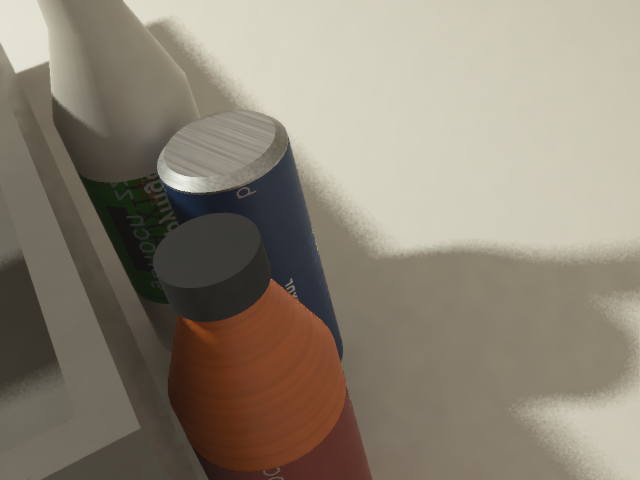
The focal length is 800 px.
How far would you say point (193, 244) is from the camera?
0.723ft

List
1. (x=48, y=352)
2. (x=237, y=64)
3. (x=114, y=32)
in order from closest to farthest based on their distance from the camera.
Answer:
(x=114, y=32), (x=48, y=352), (x=237, y=64)

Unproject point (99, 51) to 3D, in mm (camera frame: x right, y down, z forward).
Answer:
(-86, -74, 314)

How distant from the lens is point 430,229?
1.489 feet

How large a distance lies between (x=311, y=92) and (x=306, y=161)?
0.283 ft

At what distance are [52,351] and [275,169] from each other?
0.203m

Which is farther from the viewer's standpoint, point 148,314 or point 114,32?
point 148,314

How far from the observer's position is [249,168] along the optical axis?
0.298m

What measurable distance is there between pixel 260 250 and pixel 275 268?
0.363 feet

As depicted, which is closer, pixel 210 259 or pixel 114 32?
pixel 210 259

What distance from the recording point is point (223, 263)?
212 mm

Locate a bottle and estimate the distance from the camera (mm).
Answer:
(252, 362), 223 mm

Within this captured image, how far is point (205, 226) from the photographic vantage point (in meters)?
0.225

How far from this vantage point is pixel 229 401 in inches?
8.91

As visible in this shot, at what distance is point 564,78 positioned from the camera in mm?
542

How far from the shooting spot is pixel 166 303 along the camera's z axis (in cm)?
39.0

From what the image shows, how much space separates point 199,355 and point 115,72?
0.144 metres

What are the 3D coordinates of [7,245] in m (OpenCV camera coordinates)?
(-0.201, 0.004, 0.516)
